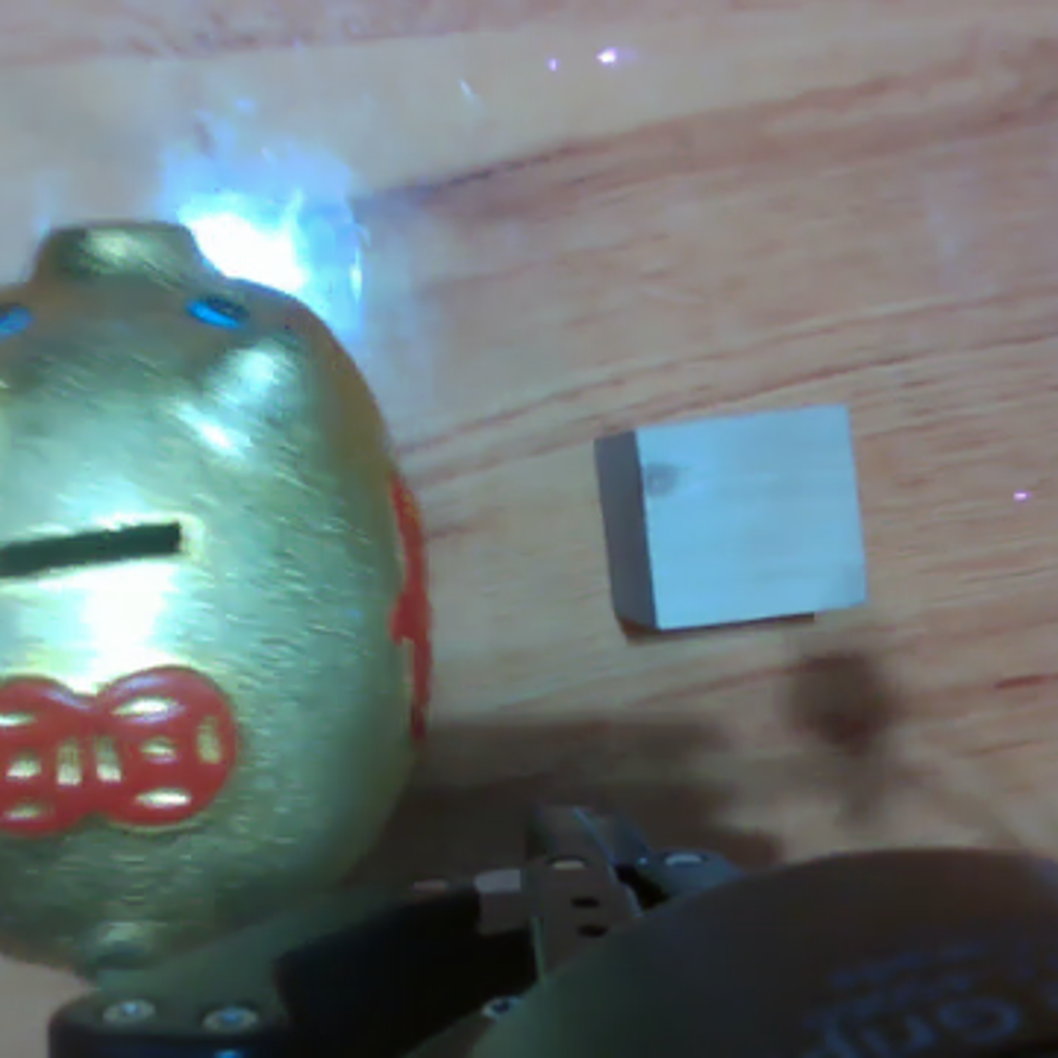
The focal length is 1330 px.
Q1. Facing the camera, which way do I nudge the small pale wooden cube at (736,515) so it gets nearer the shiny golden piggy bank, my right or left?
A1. Right

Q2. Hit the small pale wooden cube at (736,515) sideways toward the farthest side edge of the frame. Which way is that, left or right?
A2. Left

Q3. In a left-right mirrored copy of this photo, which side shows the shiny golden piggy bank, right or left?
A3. Right

